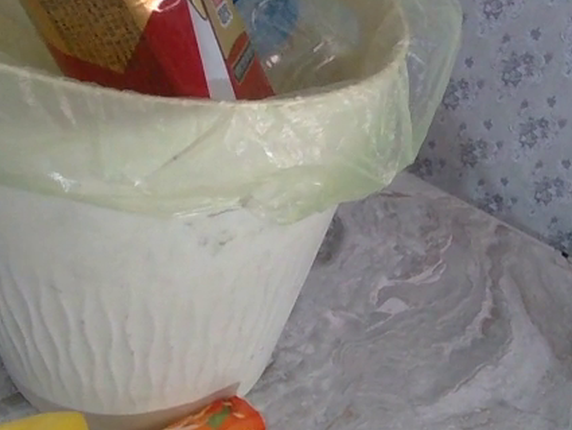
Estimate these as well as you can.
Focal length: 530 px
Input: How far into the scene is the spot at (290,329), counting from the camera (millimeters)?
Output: 487 millimeters.
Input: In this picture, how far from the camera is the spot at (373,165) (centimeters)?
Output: 23 centimeters.
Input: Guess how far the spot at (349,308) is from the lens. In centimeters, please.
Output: 52 centimeters.
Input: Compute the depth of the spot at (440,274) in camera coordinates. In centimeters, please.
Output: 58 centimeters.
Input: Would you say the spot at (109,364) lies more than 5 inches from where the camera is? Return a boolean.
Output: True
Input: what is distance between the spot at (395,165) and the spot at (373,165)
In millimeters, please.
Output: 16 millimeters.
